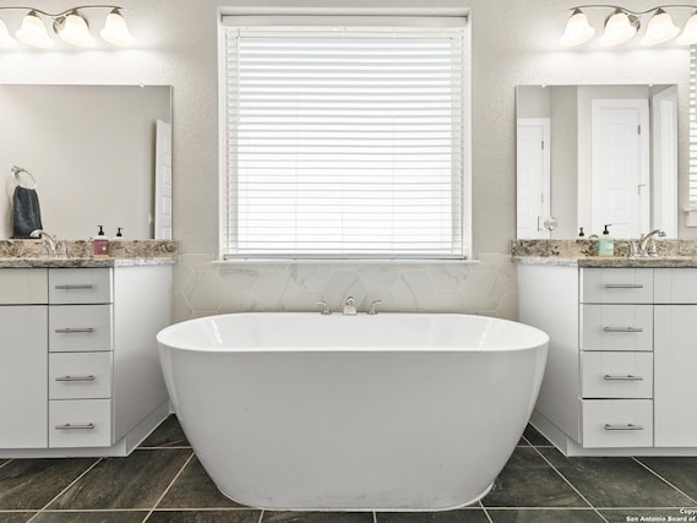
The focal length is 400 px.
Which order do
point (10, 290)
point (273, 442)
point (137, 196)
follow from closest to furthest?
point (273, 442) < point (10, 290) < point (137, 196)

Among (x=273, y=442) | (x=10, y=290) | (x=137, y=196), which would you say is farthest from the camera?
(x=137, y=196)

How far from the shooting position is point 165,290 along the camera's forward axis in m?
2.21

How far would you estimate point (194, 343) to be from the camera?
1832mm

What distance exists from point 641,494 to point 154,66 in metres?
3.06

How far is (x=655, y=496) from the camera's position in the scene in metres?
1.53

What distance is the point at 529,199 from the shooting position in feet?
7.60

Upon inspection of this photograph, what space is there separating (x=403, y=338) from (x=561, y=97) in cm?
163

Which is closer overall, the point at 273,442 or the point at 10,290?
the point at 273,442

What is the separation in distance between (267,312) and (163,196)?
891mm

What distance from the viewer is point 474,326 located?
2.07m

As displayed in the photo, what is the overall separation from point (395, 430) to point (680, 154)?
2309 millimetres

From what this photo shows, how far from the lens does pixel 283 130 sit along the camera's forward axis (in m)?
2.37

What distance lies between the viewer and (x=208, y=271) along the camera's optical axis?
2.29 metres

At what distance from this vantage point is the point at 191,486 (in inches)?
61.6

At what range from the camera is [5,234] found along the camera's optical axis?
2.21m

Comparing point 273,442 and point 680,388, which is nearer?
point 273,442

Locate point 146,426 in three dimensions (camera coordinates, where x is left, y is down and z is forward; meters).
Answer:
(1.03, 0.84, 2.02)

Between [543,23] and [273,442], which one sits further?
[543,23]

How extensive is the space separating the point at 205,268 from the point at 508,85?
6.66 feet

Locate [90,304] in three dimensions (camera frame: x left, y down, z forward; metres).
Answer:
(1.11, 0.18, 1.71)

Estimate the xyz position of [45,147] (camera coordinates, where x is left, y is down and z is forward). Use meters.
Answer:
(1.70, -0.64, 2.22)

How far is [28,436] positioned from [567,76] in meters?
3.25
